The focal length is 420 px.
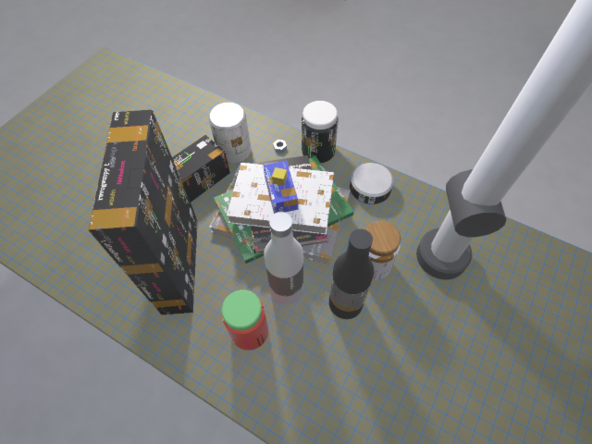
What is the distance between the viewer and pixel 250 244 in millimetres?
766

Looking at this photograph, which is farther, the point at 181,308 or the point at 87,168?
the point at 87,168

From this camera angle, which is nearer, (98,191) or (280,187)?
(98,191)

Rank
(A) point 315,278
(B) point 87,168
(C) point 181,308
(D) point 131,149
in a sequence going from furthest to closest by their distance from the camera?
(B) point 87,168
(A) point 315,278
(C) point 181,308
(D) point 131,149

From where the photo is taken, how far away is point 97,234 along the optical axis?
493 millimetres

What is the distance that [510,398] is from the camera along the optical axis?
655mm

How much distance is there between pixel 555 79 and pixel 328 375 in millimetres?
510

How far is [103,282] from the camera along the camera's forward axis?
76.8 centimetres

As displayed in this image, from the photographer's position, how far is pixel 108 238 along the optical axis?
19.74 inches

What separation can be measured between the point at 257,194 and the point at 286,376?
1.041 feet

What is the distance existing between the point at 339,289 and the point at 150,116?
365 mm

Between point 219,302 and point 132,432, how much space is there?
0.958 meters

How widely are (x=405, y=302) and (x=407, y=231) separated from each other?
0.146m

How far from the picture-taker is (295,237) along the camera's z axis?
0.754 metres

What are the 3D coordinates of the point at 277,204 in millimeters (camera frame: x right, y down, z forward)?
(-33, -29, 724)

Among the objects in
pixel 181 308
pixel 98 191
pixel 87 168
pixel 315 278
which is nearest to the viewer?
pixel 98 191

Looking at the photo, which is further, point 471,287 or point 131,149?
point 471,287

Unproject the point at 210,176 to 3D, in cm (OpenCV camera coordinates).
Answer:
(-17.3, -9.2, 85.0)

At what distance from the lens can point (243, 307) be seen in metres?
0.616

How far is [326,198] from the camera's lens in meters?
0.766

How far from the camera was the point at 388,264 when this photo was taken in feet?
2.326

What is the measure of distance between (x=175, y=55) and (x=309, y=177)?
1990 millimetres

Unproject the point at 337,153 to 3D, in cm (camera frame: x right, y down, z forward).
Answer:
(9.0, -15.0, 91.9)
